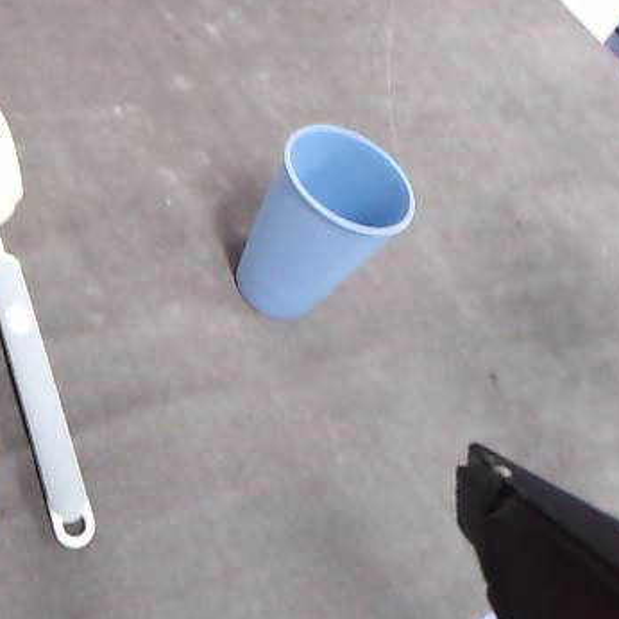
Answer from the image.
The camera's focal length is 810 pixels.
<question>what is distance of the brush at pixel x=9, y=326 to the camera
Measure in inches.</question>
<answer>16.9 inches</answer>
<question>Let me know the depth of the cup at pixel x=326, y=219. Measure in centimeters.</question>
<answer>42.8 centimeters</answer>
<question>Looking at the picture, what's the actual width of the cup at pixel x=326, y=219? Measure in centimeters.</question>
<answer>7.2 centimeters</answer>
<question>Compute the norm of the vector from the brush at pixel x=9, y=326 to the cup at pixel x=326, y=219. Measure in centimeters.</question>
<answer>17.7 centimeters</answer>
